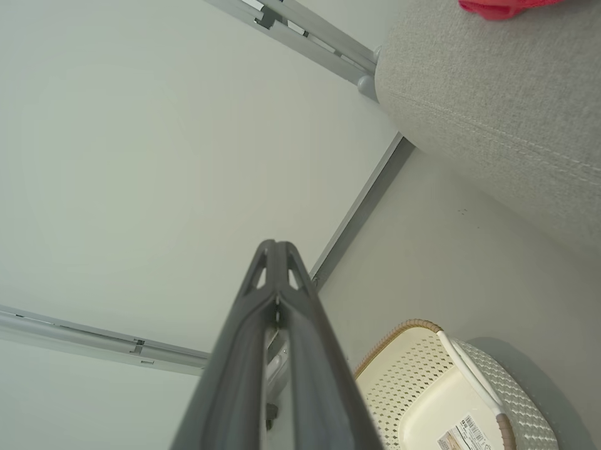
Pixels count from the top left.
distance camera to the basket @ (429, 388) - 56.7 centimeters.
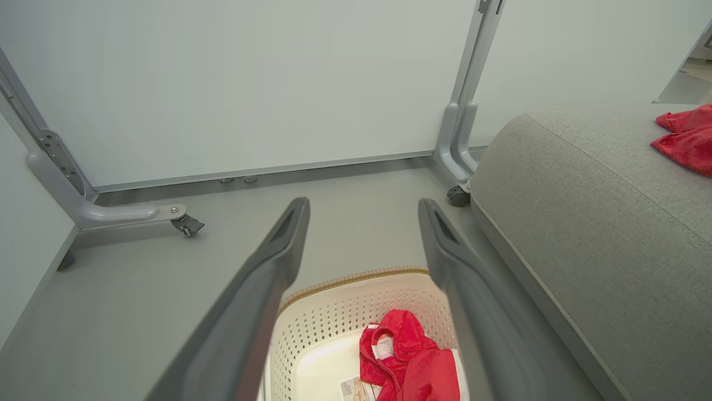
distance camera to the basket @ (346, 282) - 41.9 centimeters.
